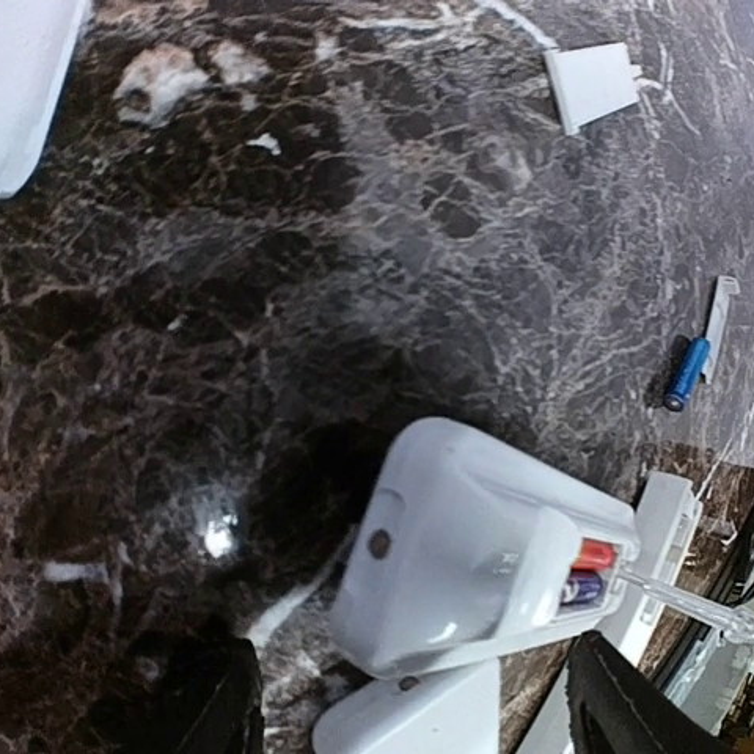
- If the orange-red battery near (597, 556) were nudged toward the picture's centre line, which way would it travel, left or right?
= left
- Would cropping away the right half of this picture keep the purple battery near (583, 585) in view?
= no
